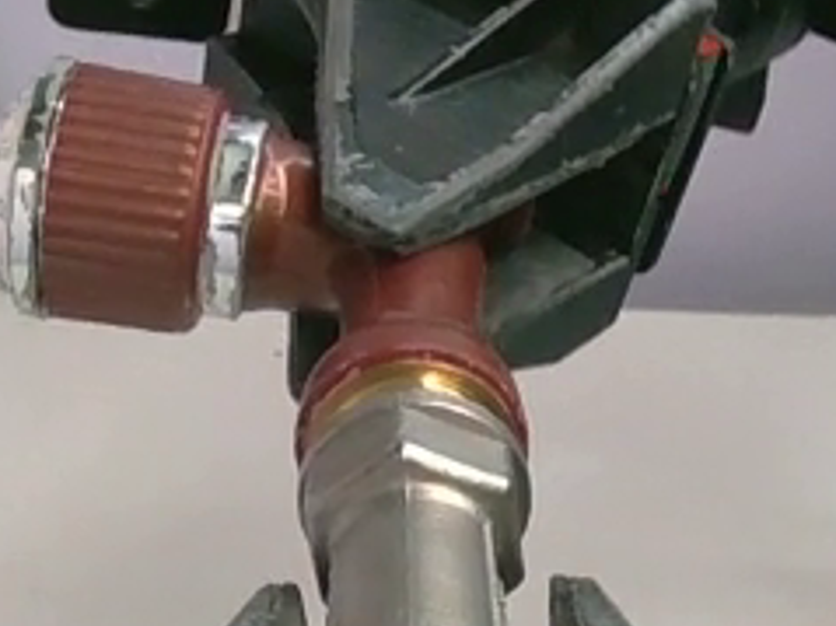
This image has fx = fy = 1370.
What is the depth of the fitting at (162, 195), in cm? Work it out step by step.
Real span ≈ 3.3 cm
Edge pixels: (147, 325), (176, 82)
Span in pixels = sqrt((176 - 147)^2 + (325 - 82)^2) = 245 px
Distance from the camera = focal length * real span / span in pixels = 1370 * 3.3 / 245 = 18.5 cm
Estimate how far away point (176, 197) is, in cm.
18.1
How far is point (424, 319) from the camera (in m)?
0.17
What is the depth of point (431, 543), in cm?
13.7
